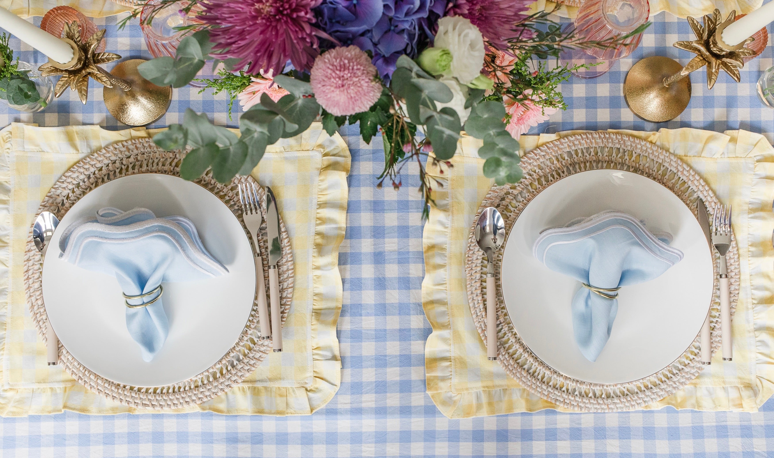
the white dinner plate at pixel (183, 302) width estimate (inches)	10.5
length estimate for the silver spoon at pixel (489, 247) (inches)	7.7
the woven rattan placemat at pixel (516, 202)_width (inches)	14.0
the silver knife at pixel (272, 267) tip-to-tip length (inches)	8.2
